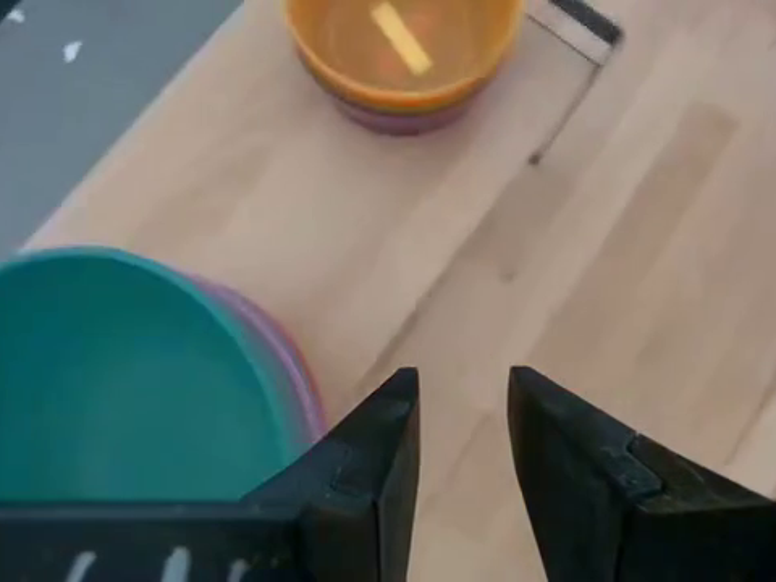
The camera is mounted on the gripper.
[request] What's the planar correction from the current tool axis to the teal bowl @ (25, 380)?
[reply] Left: 17 cm and down: 5 cm.
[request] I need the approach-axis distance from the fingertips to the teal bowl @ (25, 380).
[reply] About 9 cm.
